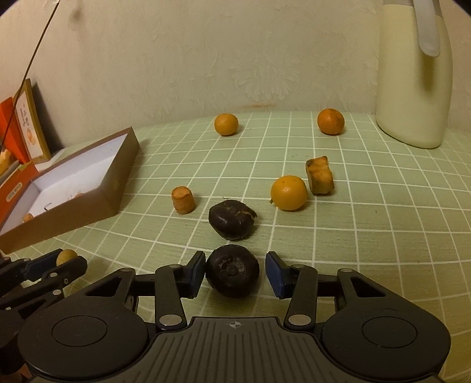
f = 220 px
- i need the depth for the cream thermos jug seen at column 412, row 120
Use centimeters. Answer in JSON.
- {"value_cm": 22.1}
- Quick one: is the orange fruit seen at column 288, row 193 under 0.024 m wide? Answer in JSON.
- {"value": false}
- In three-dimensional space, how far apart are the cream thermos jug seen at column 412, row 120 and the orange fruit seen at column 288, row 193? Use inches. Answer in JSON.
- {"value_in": 9.3}
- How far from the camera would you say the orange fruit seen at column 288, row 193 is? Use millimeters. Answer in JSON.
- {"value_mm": 192}
